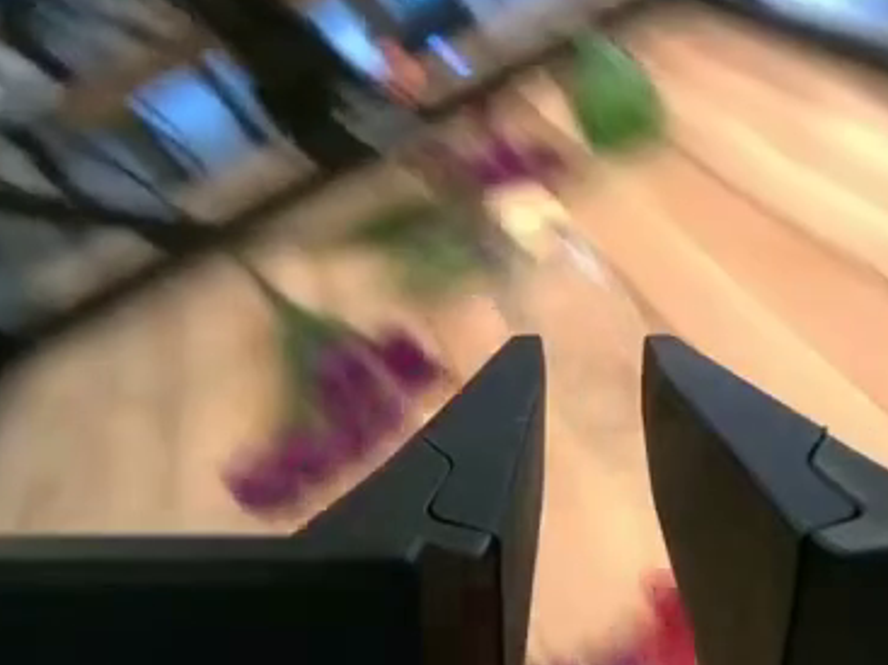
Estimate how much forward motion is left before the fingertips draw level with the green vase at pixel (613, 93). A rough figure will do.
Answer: Something like 38 centimeters.
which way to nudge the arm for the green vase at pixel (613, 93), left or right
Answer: Should be right.
